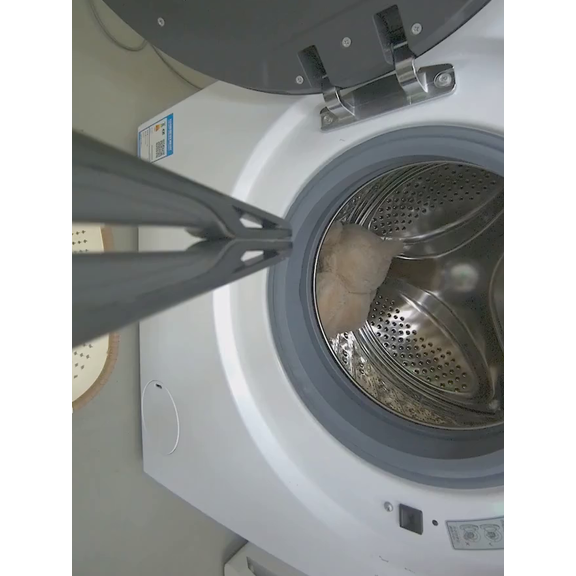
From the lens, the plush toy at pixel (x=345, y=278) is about 21.9 inches away.
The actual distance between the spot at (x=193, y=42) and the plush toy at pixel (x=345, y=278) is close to 15.7 inches.
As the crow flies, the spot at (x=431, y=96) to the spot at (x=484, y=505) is 14.4 inches.
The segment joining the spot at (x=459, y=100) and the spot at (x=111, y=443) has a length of 27.6 inches.
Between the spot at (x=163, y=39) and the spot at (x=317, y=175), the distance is 8.5 inches.
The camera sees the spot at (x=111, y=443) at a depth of 22.8 inches.
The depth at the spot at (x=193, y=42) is 11.5 inches.
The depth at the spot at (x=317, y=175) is 14.0 inches.
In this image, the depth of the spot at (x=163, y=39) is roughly 11.9 inches.
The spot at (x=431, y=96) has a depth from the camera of 10.6 inches.
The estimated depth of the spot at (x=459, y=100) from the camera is 10.3 inches.
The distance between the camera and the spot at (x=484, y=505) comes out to 11.2 inches.
